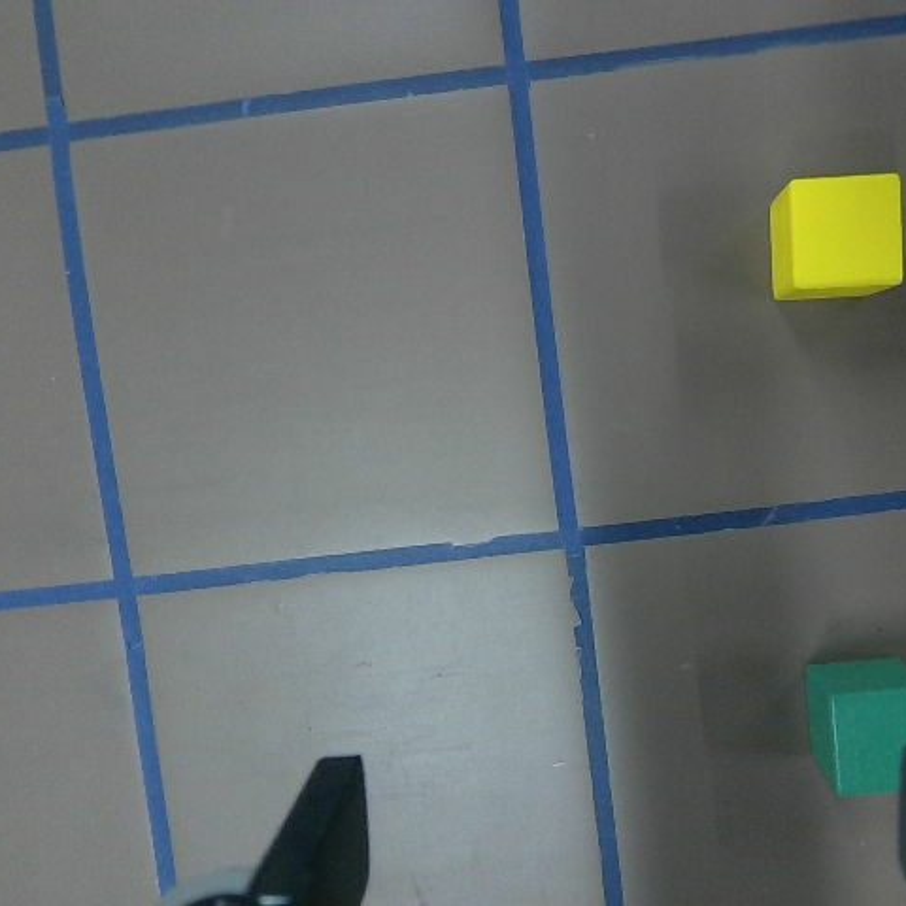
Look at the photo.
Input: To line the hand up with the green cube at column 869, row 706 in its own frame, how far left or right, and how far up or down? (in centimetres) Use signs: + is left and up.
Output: (-13.1, -8.7)
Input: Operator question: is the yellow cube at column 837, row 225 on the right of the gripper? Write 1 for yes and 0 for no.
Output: 1
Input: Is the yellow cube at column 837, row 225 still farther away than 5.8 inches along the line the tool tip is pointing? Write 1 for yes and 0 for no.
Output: 1
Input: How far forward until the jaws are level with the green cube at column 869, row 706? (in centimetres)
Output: 24.1
